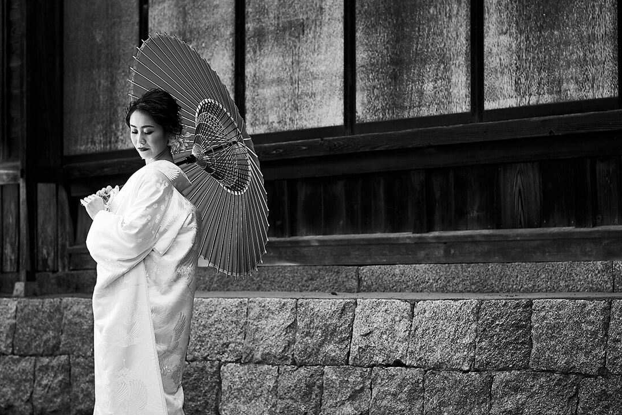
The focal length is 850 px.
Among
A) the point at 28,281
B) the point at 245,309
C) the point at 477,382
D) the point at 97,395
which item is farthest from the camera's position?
the point at 28,281

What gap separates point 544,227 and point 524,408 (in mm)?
1308

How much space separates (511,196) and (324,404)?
204cm

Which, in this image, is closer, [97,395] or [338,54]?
[97,395]

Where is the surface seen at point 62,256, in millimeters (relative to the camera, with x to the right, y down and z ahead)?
(-2483, 490, 8490)

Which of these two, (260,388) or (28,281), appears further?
(28,281)

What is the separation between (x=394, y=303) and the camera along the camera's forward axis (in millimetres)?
5928

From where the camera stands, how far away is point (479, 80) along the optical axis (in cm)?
619

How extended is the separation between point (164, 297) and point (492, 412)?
7.97 feet

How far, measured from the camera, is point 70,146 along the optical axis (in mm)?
8539

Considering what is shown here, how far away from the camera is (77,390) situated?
7.64m

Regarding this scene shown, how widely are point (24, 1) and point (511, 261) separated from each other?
5.43 m

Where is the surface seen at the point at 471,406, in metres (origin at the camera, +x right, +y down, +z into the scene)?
(1.07, 1.32, 5.60)

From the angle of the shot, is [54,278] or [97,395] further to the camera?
[54,278]

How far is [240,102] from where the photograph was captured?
24.3 ft

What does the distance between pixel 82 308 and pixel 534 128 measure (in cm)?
429

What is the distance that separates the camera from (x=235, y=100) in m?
7.39

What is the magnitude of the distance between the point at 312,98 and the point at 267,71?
54 cm

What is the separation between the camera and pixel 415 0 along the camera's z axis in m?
6.47

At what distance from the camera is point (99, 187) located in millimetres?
8314

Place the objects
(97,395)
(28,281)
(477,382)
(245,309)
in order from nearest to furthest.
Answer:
(97,395)
(477,382)
(245,309)
(28,281)

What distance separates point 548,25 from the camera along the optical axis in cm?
590

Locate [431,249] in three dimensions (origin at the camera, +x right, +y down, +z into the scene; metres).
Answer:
(0.92, 0.32, 6.40)
